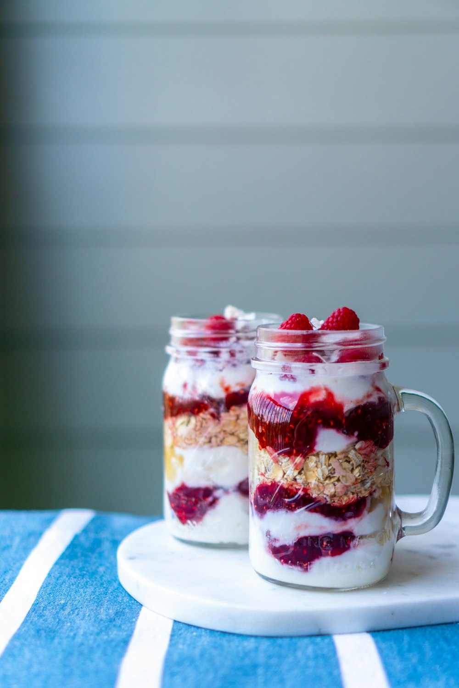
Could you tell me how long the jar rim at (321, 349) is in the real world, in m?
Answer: 0.066
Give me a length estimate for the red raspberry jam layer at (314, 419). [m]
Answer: 0.073
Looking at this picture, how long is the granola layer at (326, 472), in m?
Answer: 0.070
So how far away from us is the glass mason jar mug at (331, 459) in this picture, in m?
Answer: 0.515
